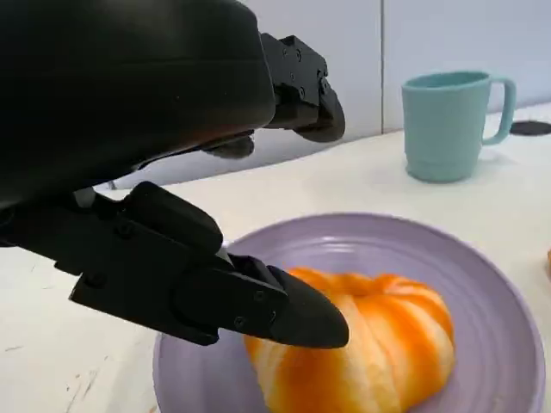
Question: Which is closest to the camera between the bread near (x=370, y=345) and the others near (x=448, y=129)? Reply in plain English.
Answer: Going with the bread.

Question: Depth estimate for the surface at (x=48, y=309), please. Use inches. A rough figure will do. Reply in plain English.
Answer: It's 11 in away.

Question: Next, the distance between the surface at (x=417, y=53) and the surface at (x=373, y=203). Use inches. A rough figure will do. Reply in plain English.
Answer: 9 in or so.

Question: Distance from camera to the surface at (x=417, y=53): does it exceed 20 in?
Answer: no

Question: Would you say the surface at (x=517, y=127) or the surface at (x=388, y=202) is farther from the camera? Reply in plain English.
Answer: I think the surface at (x=517, y=127).

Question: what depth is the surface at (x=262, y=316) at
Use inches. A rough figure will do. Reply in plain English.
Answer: Approximately 4 in.

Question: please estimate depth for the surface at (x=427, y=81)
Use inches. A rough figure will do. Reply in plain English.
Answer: 14 in.

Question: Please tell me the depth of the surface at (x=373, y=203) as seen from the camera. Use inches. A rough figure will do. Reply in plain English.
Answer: About 13 in.

